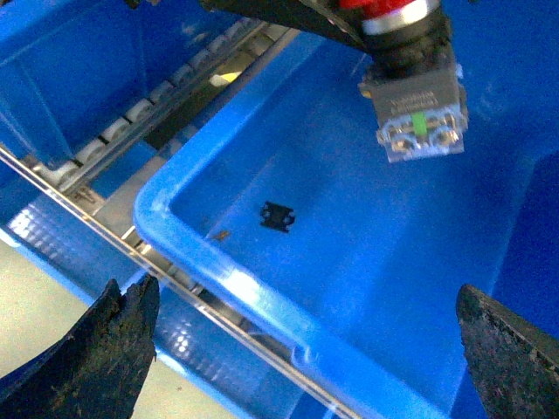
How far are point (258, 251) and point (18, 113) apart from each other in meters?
0.22

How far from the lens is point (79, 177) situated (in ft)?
1.18

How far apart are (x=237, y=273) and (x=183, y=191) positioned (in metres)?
0.05

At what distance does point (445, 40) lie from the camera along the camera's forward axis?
0.14 meters

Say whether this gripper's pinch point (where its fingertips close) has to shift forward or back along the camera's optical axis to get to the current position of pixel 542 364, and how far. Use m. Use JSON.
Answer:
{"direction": "back", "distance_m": 0.029}

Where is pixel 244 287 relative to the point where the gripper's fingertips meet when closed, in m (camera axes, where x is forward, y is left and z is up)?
(0.064, 0.025, -0.012)

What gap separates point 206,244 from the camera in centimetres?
16.8

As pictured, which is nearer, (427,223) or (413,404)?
(413,404)

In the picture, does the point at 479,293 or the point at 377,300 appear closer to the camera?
the point at 479,293

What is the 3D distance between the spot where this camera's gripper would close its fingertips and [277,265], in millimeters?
241

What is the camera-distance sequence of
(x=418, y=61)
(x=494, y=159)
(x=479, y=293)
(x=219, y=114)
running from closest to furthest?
(x=479, y=293)
(x=418, y=61)
(x=219, y=114)
(x=494, y=159)

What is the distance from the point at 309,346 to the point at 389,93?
0.386ft

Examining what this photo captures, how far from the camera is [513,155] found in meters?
0.47

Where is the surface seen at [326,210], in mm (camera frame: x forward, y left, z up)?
(379, -50, 3)

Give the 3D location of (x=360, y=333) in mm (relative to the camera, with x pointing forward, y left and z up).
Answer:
(342, -79, -117)

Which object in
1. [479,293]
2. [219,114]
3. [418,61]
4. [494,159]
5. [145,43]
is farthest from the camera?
[494,159]

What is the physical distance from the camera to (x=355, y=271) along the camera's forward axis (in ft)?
1.20

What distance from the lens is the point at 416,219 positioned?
414 millimetres

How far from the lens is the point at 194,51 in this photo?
1.470 feet

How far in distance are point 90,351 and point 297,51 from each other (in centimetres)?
22.9

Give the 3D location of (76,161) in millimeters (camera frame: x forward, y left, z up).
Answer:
(366, 216, 55)

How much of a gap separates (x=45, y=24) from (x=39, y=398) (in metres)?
0.23

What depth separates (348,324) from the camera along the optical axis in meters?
0.34

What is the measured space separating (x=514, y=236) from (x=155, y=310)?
47.5 cm

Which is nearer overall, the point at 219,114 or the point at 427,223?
the point at 219,114

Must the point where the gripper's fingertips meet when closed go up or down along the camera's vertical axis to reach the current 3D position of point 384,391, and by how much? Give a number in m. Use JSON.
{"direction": "down", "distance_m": 0.064}

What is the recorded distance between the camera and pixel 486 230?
0.44 metres
